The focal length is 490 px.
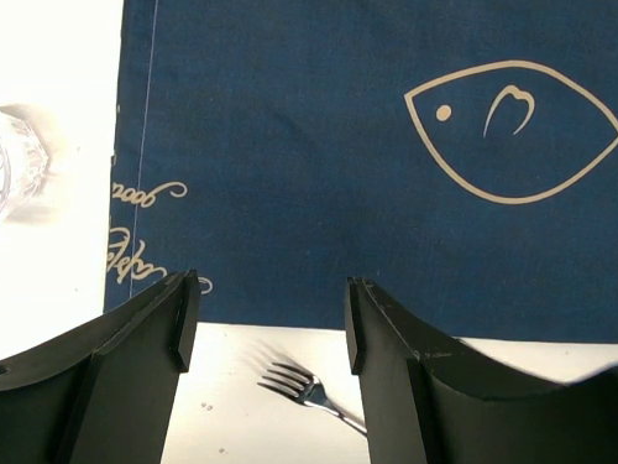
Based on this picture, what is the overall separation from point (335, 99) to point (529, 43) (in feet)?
0.511

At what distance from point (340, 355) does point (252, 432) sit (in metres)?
0.093

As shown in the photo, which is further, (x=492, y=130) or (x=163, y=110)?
(x=492, y=130)

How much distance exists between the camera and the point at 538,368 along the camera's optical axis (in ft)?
1.404

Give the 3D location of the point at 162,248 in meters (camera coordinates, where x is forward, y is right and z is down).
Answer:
(0.339, -0.104, 0.011)

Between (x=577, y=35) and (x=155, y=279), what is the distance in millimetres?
367

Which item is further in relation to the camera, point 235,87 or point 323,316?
point 323,316

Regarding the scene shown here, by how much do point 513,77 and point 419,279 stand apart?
0.552ft

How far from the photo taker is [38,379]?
0.069 metres

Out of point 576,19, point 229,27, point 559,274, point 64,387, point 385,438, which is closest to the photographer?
point 64,387

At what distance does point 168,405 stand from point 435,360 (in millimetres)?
79

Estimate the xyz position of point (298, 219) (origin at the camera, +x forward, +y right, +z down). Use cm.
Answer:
(35.7, -0.8, -0.9)

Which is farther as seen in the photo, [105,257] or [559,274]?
[559,274]

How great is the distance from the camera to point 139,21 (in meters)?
0.310

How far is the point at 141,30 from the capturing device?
1.021ft

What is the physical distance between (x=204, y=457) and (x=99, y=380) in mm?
339

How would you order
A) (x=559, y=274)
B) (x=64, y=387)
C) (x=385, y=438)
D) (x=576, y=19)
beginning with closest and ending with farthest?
(x=64, y=387) → (x=385, y=438) → (x=576, y=19) → (x=559, y=274)

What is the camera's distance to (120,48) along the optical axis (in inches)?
12.29

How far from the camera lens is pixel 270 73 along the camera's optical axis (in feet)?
1.095

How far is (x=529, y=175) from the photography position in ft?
1.278

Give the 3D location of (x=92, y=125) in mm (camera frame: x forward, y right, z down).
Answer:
(318, -145, -71)

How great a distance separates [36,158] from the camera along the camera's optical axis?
309 millimetres

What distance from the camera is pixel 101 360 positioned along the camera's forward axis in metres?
0.082
